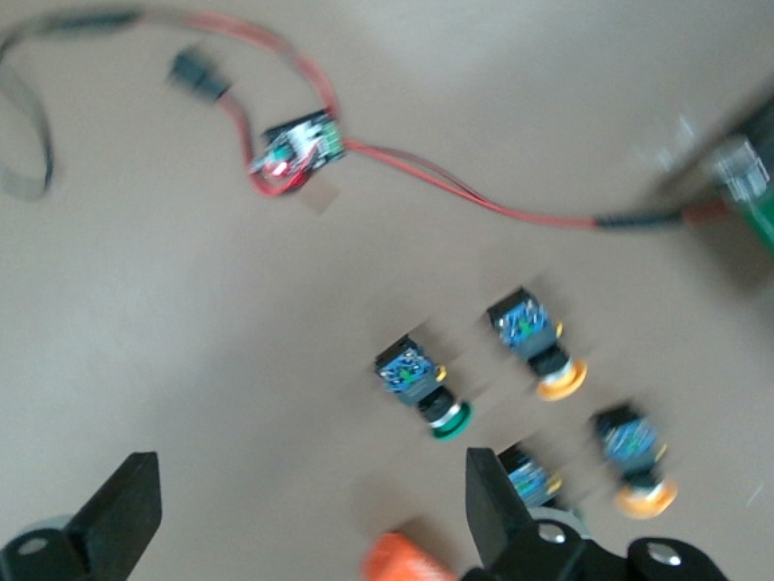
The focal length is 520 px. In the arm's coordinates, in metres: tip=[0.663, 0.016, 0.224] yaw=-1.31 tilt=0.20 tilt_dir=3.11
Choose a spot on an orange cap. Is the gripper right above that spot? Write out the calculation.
Orange cap: pixel (393, 560)
Going straight down, the gripper lands at: (352, 262)
Offset right in the image ~ 0.031 m
Offset up in the image ~ -0.242 m
Image right, in the arm's axes = (cos(yaw), sin(yaw)) = (cos(-1.31), sin(-1.31)) = (0.258, -0.966)
Image up, in the arm's axes = (-sin(yaw), cos(yaw)) = (0.966, 0.258)
Move = offset right * image right + offset up * image up = 0.031 * (0.258, -0.966) + (-0.242) * (0.966, 0.258) = (-0.226, -0.092) m
Target = tip + move = (0.663, 0.016) + (-0.226, -0.092) = (0.437, -0.076) m
Distance to move = sqrt((-0.226)**2 + (-0.092)**2) = 0.244 m
Lined up (within 0.02 m)? 0.244 >= 0.02, so no
